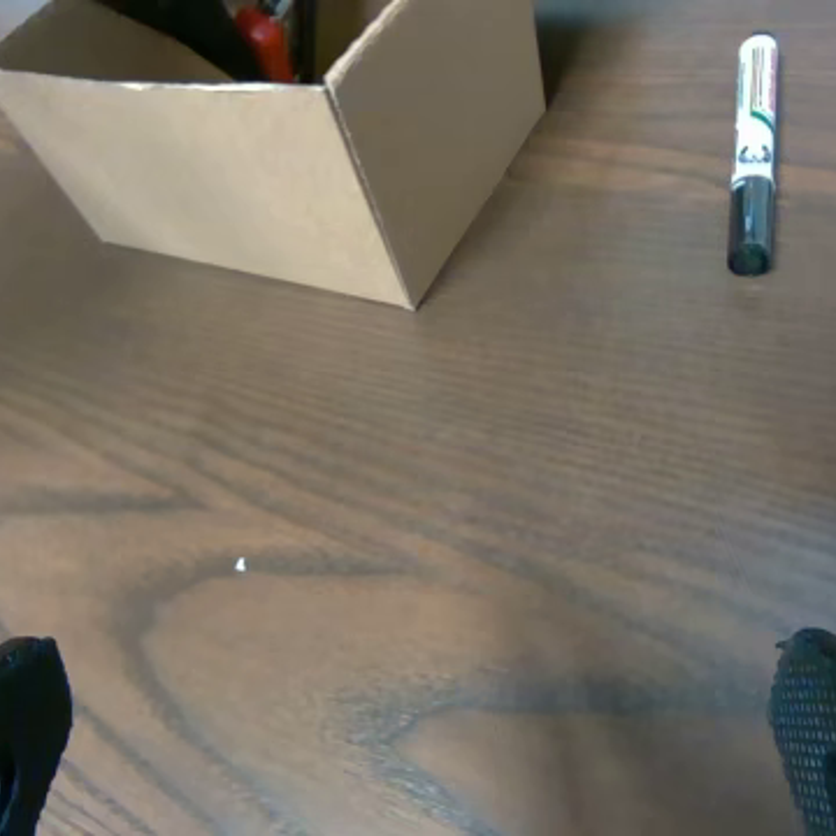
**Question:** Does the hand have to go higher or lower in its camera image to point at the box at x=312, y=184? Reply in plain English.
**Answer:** Nudge it up.

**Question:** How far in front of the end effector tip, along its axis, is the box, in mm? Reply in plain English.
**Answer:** I'd say 197 millimeters.

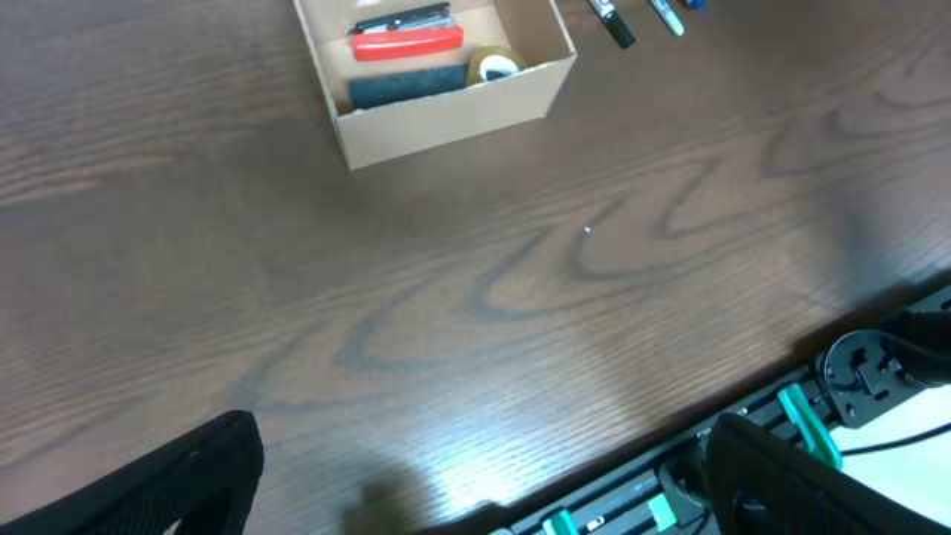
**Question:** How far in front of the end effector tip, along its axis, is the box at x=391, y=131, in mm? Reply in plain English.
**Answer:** I'd say 318 millimeters.

